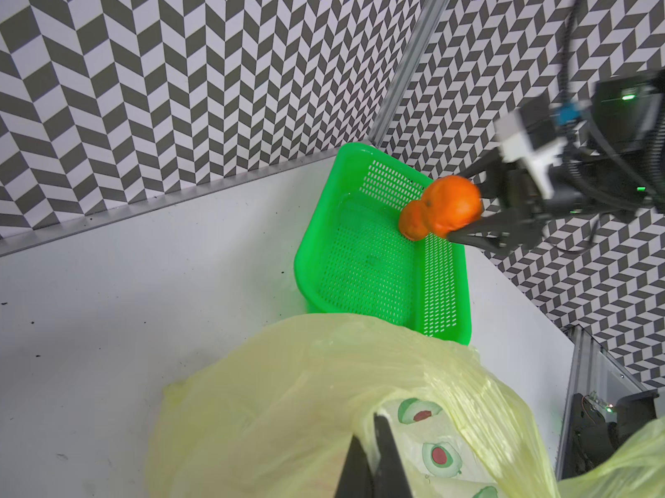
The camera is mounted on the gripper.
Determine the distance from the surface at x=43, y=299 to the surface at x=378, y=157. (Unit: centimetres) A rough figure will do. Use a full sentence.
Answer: The direct distance between the surface at x=43, y=299 and the surface at x=378, y=157 works out to 50 centimetres.
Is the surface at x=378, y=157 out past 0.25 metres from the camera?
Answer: Yes.
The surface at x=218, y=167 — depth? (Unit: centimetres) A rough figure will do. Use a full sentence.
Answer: From where the picture was taken, the surface at x=218, y=167 is about 49 centimetres away.
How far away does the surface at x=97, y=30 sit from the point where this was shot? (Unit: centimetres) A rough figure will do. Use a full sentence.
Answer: The range from the camera to the surface at x=97, y=30 is 29 centimetres.
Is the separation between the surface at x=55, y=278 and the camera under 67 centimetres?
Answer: Yes.
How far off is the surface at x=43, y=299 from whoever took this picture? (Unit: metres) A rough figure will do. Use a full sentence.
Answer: The surface at x=43, y=299 lies at roughly 0.34 metres from the camera.
